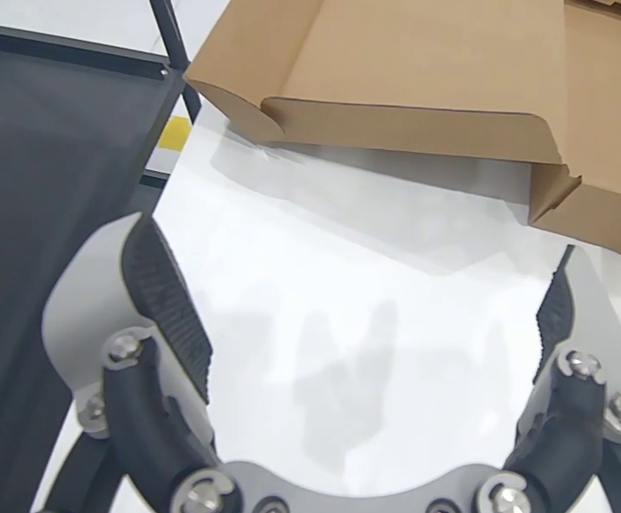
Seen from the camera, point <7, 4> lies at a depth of 116.2 cm.
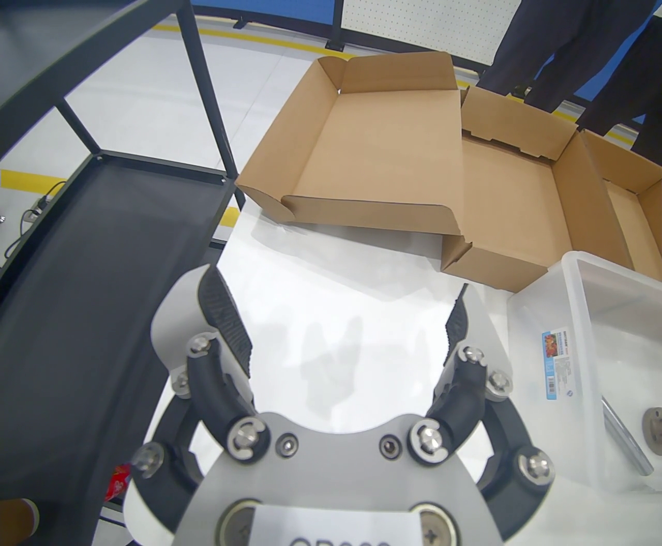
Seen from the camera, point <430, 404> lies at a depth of 24.2 cm.
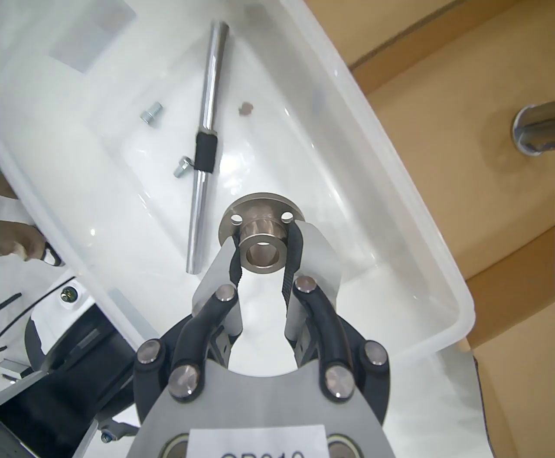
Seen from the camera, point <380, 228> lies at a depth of 19.7 cm.
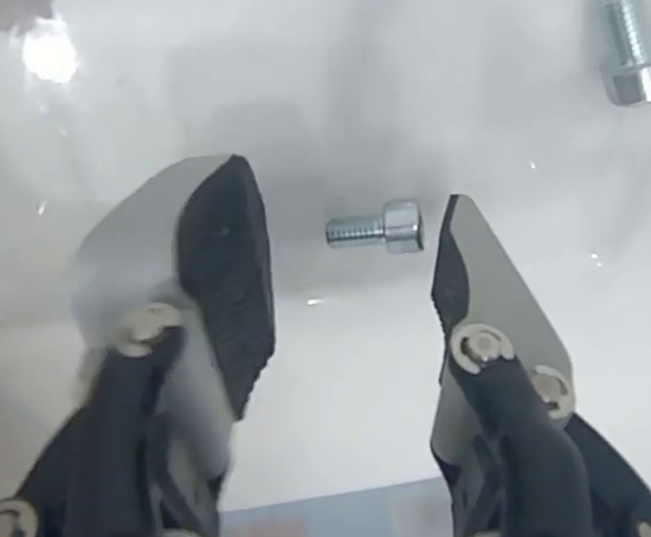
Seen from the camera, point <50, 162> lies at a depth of 14.2 cm.
